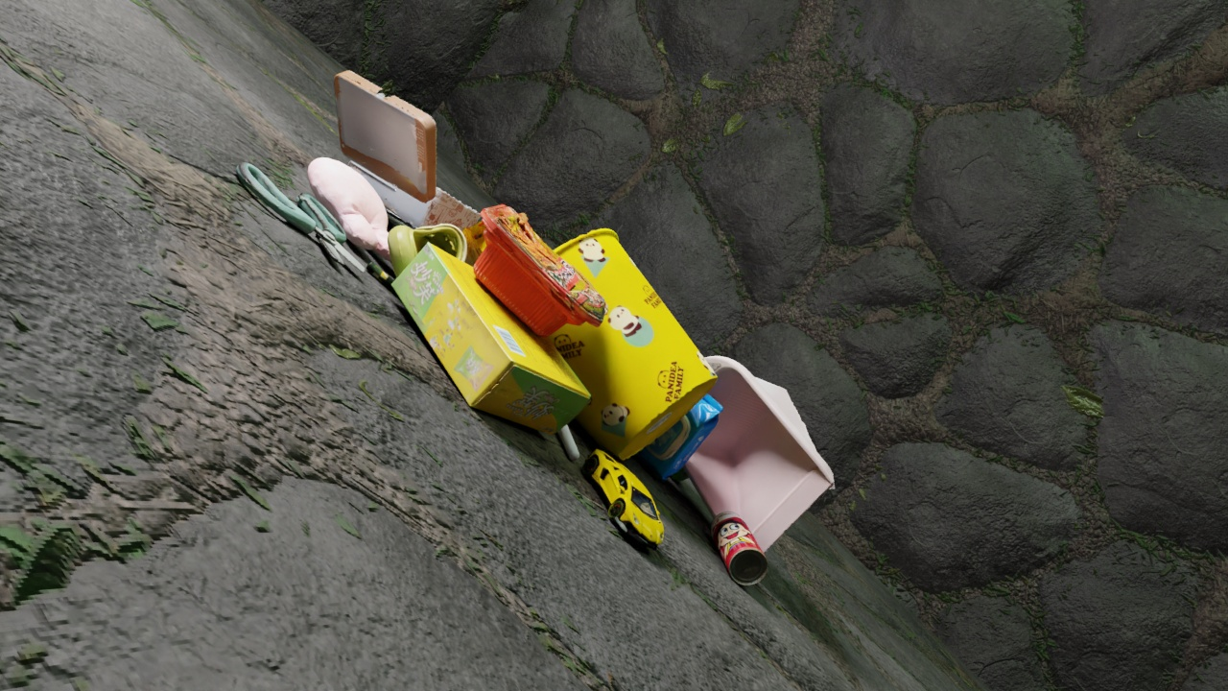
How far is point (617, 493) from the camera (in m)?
0.97
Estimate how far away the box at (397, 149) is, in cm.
126.3
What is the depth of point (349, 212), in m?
1.07
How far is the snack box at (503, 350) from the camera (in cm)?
99.5
